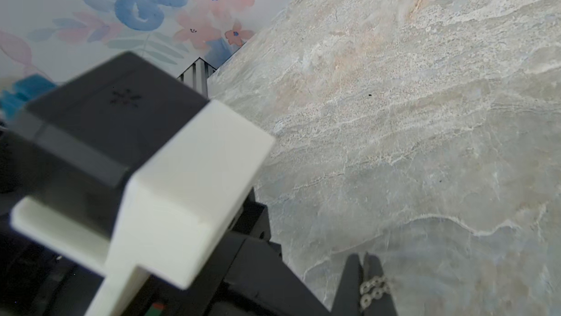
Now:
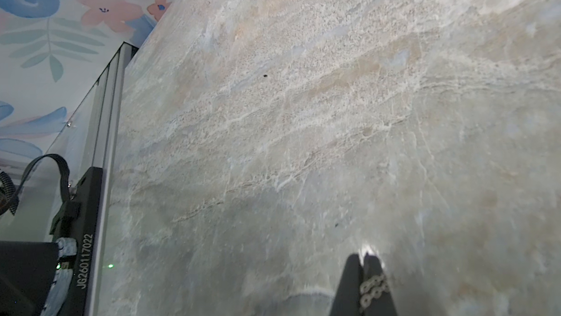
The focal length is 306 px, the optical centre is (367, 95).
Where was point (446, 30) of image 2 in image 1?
[505, 79]
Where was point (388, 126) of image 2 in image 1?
[471, 128]
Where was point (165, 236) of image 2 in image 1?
[287, 198]
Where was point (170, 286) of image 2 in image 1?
[300, 229]
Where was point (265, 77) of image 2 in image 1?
[370, 95]
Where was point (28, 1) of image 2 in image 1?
[141, 17]
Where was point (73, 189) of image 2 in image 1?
moved
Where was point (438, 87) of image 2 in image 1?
[502, 109]
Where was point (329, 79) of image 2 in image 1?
[425, 100]
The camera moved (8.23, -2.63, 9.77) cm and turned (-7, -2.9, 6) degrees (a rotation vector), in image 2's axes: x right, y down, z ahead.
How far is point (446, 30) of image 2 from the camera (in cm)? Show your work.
In image 1: (505, 79)
Lens distortion: small
Corrected for the turn = (505, 79) rotated by (7, 2.9, -6) degrees = (522, 24)
Disparity in x = 522 − 446 = 76 px
Pixels from centre = 522 − 367 = 155 px
Depth = (focal length × move right − pixels from centre × move ahead) ÷ disparity = (306 × 8.23 − 155 × 9.77) ÷ 76 = (2518.38 − 1514.35) ÷ 76 = 1004.03 ÷ 76 = 13.2 cm
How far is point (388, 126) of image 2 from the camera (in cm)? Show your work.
In image 1: (471, 128)
Lens distortion: small
Corrected for the turn = (471, 128) rotated by (7, 2.9, -6) degrees = (489, 79)
Disparity in x = 489 − 388 = 101 px
Pixels from centre = 489 − 367 = 122 px
Depth = (focal length × move right − pixels from centre × move ahead) ÷ disparity = (306 × 8.23 − 122 × 9.77) ÷ 101 = (2518.38 − 1191.94) ÷ 101 = 1326.44 ÷ 101 = 13.1 cm
